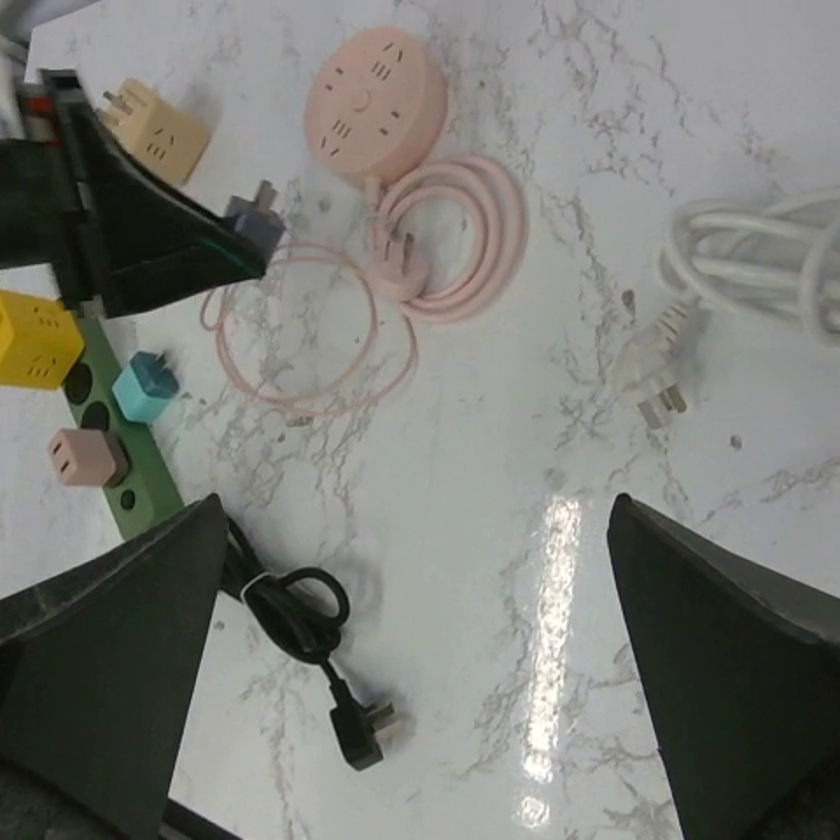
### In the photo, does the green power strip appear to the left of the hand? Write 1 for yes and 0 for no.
1

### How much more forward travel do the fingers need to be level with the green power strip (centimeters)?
21.8 cm.

